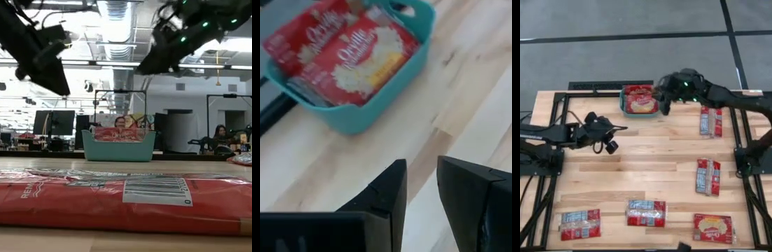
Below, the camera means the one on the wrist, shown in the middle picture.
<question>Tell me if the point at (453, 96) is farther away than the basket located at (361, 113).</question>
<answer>Yes.</answer>
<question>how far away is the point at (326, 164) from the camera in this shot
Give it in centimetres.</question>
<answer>28.8</answer>
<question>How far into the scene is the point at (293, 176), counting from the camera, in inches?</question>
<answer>11.3</answer>
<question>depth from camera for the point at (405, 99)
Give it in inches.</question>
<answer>12.6</answer>
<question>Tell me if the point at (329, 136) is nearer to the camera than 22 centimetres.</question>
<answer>No.</answer>
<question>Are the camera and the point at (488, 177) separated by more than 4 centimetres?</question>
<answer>Yes.</answer>
